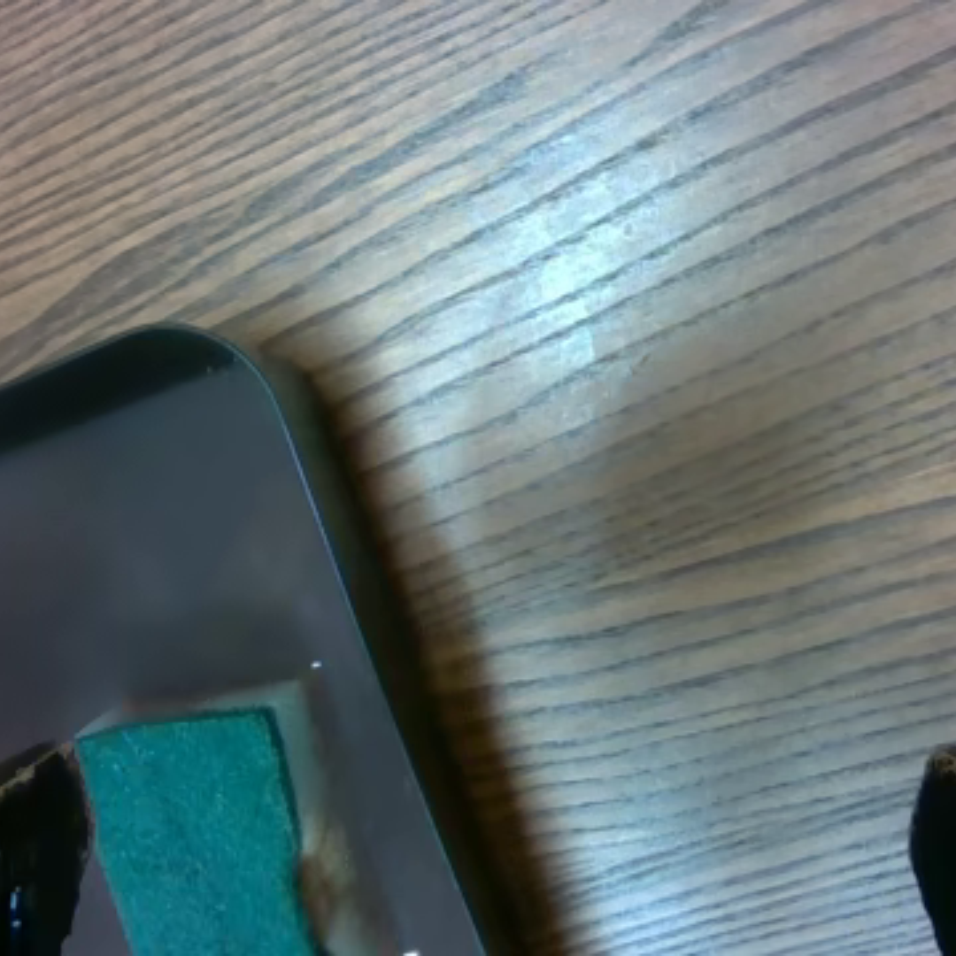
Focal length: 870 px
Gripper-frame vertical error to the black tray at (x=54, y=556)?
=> Move the gripper 0.045 metres down.
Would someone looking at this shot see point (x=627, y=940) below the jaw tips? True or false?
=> True.
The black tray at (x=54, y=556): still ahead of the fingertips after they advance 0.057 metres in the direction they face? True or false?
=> True.
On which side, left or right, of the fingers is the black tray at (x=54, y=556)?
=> I'm going with left.
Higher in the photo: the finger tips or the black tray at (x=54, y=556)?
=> The black tray at (x=54, y=556) is higher in the photo.
